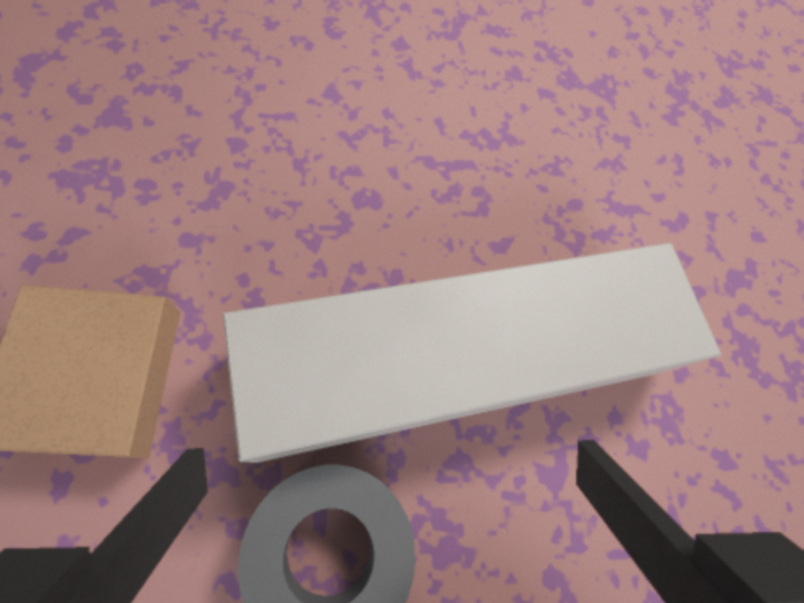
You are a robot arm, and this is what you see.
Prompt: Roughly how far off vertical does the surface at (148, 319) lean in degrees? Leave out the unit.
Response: 89

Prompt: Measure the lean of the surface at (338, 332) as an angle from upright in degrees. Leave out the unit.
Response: 90

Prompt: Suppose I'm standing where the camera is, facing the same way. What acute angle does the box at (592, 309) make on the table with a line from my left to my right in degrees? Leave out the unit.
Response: 13

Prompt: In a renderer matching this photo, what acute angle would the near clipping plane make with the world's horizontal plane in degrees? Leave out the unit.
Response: 22

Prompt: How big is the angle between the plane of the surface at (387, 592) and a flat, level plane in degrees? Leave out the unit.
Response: 0

